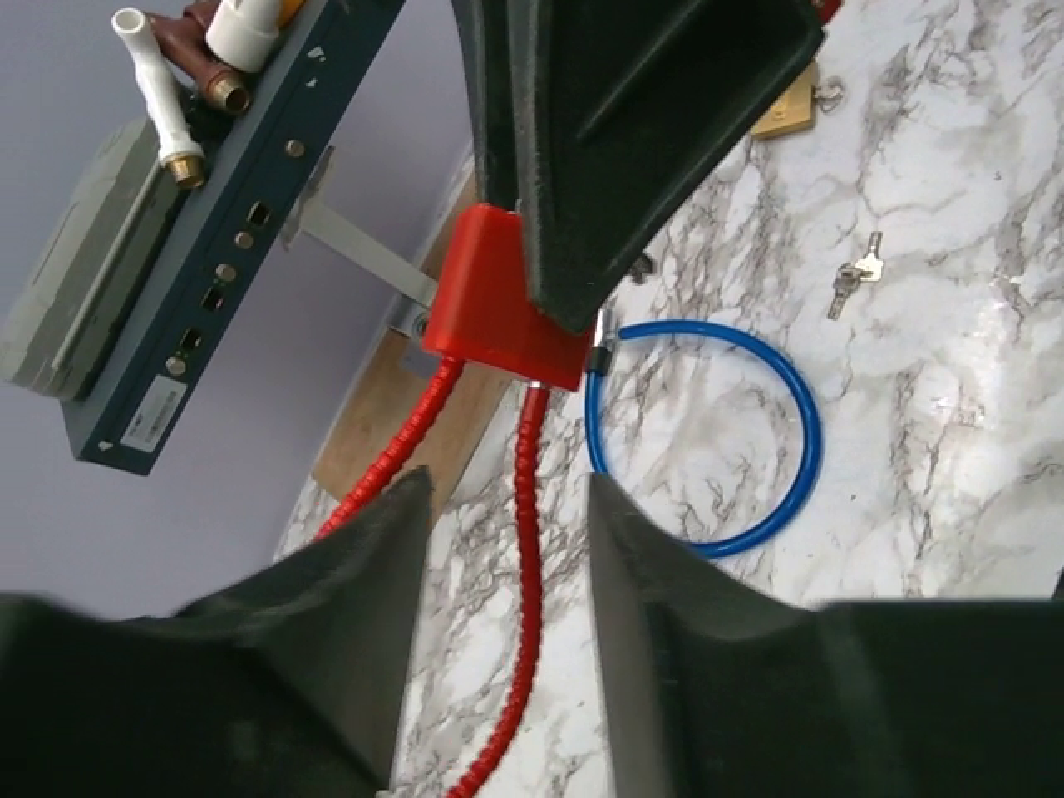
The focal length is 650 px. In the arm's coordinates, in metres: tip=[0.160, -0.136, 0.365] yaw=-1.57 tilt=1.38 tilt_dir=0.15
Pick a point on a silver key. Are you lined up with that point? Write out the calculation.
Silver key: at (870, 265)
Spot straight below the gripper: (861, 636)
Error right in the picture ≈ 0.061 m
Error up in the picture ≈ 0.257 m
Picture right, in the arm's axes = (cos(yaw), sin(yaw)) = (cos(-1.57), sin(-1.57)) = (0.001, -1.000)
Picture up, in the arm's axes = (-sin(yaw), cos(yaw)) = (1.000, 0.001)
Move = error right × picture right + error up × picture up = 0.061 × (0.001, -1.000) + 0.257 × (1.000, 0.001) = (0.257, -0.061) m
New position = tip + move = (0.160, -0.136) + (0.257, -0.061) = (0.417, -0.197) m
Distance to move = √(0.257² + (-0.061)²) = 0.264 m
Lined up (within 0.02 m)? 0.264 ≥ 0.02, so no
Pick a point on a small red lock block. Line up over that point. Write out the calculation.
Small red lock block: at (486, 320)
Spot straight below the gripper: (861, 636)
Error right in the picture ≈ 0.019 m (as if seen from straight overhead; perspective puts the point's pixel left of the landing spot)
Error up in the picture ≈ 0.022 m
Picture right, in the arm's axes = (cos(yaw), sin(yaw)) = (cos(-1.57), sin(-1.57)) = (0.001, -1.000)
Picture up, in the arm's axes = (-sin(yaw), cos(yaw)) = (1.000, 0.001)
Move = error right × picture right + error up × picture up = 0.019 × (0.001, -1.000) + 0.022 × (1.000, 0.001) = (0.022, -0.019) m
New position = tip + move = (0.160, -0.136) + (0.022, -0.019) = (0.182, -0.155) m
Distance to move = √(0.022² + (-0.019)²) = 0.029 m
Lined up already (within 0.02 m)? 0.029 ≥ 0.02, so no
